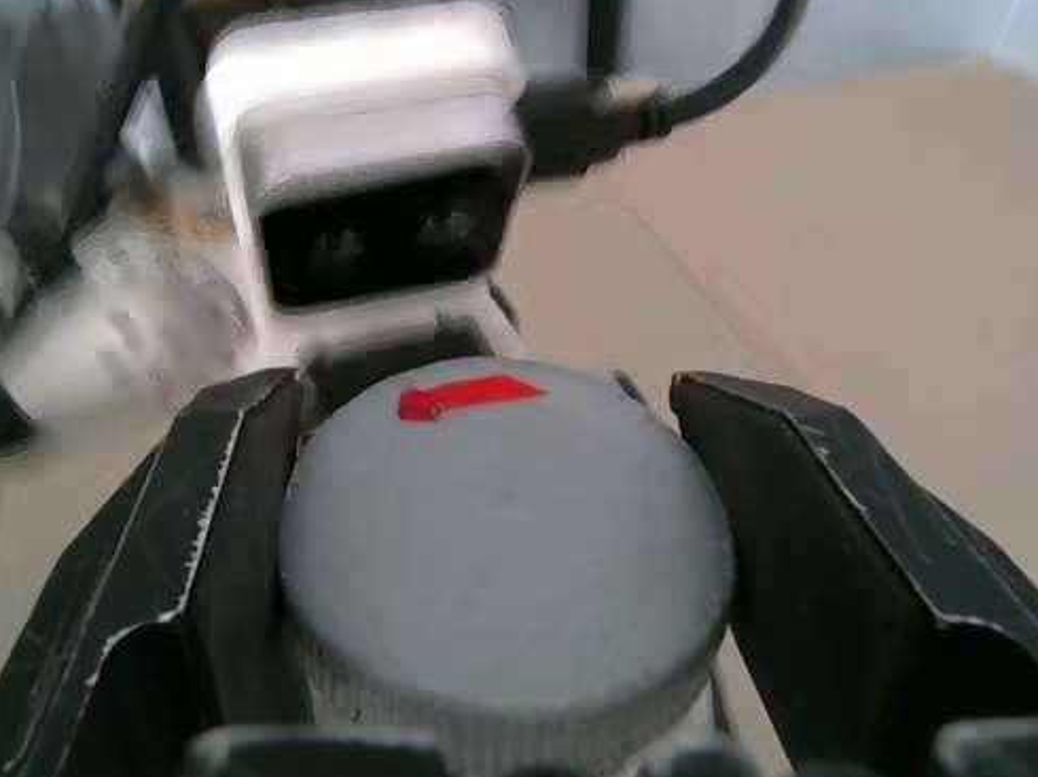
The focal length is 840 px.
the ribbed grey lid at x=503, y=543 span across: 1.8 in.
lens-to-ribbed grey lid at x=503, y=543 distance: 3.2 in.
